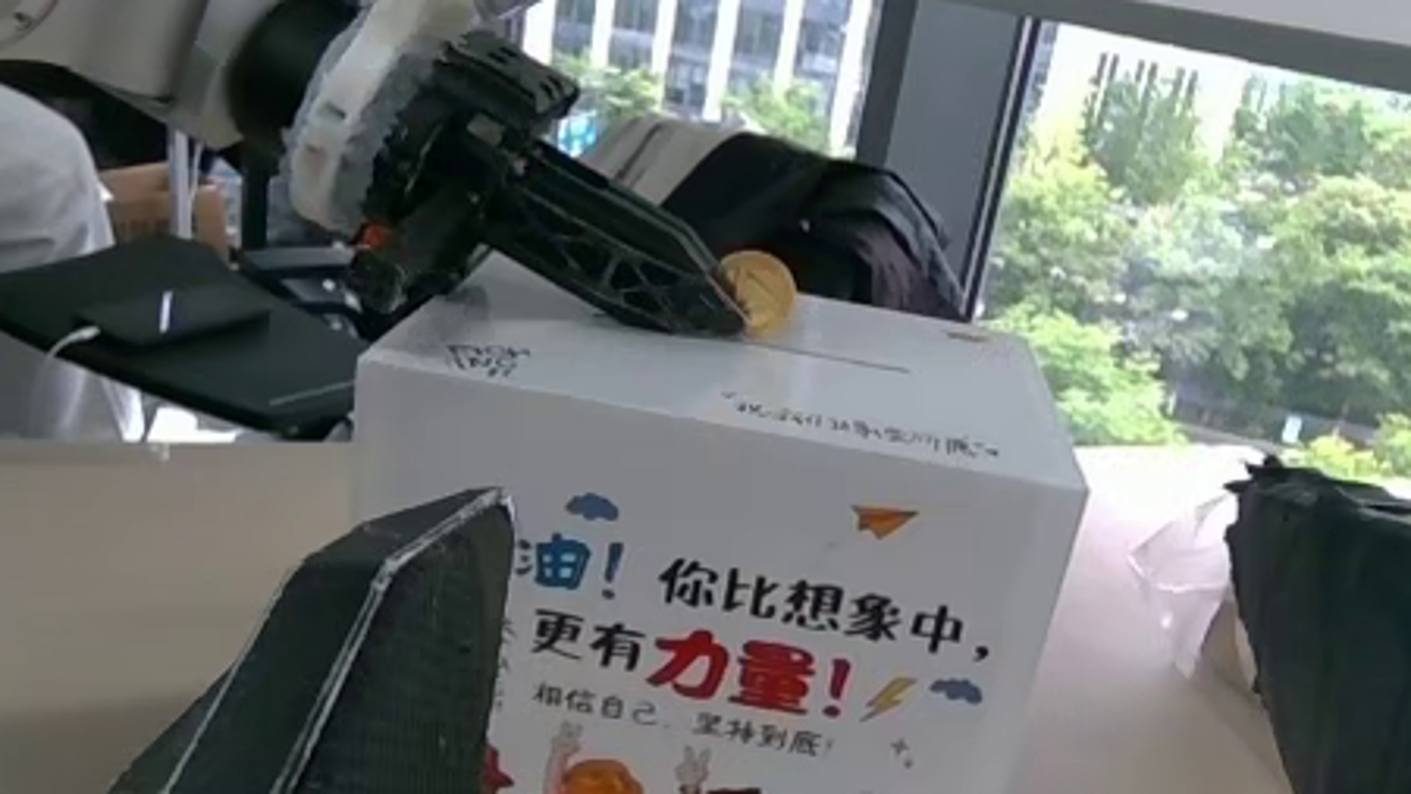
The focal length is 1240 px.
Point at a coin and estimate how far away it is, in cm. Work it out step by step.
Location: (760, 280)
Endpoints: (749, 253), (780, 328)
Size in the image = √((780 − 749)² + (328 − 253)²) = 81 px
Physical size ≈ 2.3 cm
Depth = focal length × physical size / size in the image = 1240 × 2.3 / 81 = 35.2 cm
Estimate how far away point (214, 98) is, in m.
0.337
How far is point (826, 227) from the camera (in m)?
0.807
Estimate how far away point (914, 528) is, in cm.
28.5
